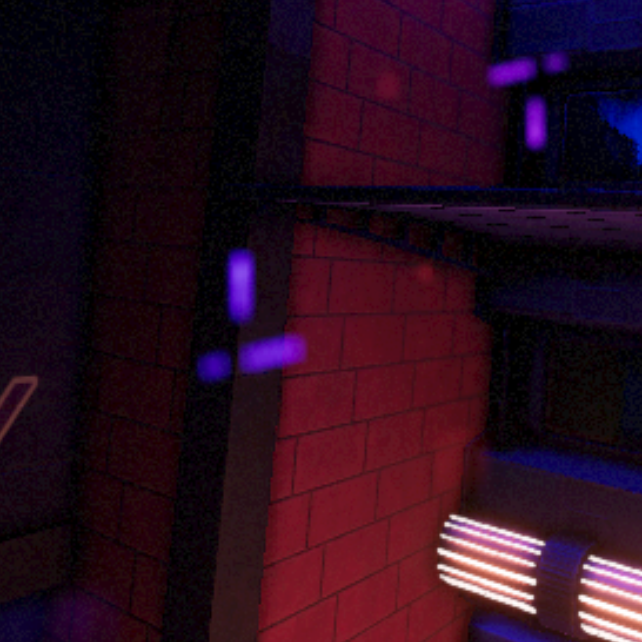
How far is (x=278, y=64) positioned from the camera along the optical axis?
18.6ft

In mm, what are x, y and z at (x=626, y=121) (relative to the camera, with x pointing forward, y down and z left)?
(8299, -2368, -3641)

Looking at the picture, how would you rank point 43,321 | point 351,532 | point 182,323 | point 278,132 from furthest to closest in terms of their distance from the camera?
point 351,532, point 43,321, point 182,323, point 278,132

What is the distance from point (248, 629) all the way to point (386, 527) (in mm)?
2033

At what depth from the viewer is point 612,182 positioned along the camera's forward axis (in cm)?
845

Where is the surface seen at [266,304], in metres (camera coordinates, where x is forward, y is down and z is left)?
(5.93, -0.17, 0.38)

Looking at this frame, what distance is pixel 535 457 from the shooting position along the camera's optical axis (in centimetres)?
875

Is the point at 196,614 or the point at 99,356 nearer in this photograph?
the point at 196,614

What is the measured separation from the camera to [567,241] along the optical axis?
24.4ft

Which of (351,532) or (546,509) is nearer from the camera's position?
(351,532)

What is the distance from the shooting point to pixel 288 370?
647 cm

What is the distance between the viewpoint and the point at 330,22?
6.28 m

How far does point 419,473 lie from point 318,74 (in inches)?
171

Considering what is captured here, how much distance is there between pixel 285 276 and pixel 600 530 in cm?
457

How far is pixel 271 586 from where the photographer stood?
6.67m

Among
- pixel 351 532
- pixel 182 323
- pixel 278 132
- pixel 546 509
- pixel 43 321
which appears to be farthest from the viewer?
pixel 546 509

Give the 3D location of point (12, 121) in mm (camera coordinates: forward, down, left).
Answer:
(6582, -1753, 2592)

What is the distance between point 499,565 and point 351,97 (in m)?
5.10

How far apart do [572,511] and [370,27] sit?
18.0 ft

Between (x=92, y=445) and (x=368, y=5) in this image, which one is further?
(x=92, y=445)

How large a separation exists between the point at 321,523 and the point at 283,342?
186 cm

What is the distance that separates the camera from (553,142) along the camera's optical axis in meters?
8.73

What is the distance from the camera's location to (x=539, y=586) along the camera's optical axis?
7.87 metres
